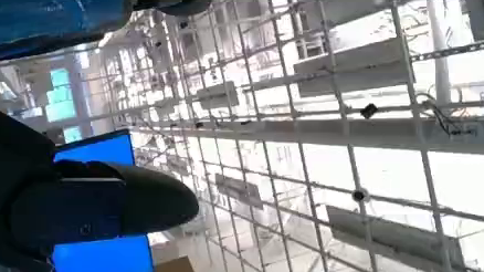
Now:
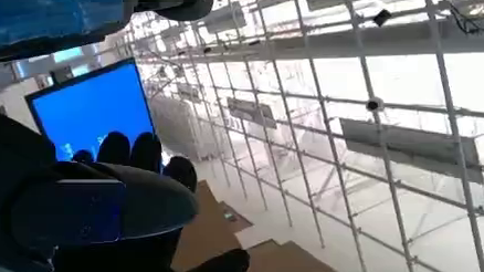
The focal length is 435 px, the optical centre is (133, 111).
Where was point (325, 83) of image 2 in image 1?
[313, 168]
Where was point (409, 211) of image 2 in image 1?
out of view
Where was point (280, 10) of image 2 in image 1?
[272, 93]
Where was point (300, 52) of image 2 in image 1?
[289, 136]
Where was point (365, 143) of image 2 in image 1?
[350, 233]
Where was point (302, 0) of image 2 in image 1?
[293, 86]
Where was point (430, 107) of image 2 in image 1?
[415, 203]
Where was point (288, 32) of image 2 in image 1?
[279, 115]
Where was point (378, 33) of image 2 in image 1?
[365, 125]
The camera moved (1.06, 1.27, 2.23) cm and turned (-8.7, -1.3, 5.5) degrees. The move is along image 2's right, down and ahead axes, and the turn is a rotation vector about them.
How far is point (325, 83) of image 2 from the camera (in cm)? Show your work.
In image 1: (313, 168)
Lens distortion: small
Corrected for the turn = (313, 168) rotated by (8.7, 1.3, -5.5) degrees = (325, 84)
Shift in y = 84 − 83 = 1 px, too small to triangulate
Estimated depth ≈ 331.7 cm
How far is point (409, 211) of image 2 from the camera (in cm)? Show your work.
In image 1: out of view, so can't triangulate
Estimated depth ≈ 290.2 cm
